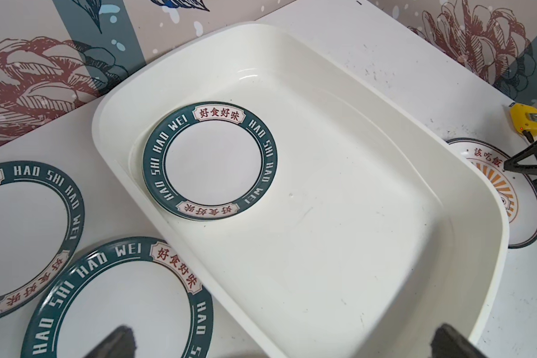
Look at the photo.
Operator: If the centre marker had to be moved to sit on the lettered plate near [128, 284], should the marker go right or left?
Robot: Left
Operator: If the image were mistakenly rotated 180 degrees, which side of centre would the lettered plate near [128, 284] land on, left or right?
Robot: Right
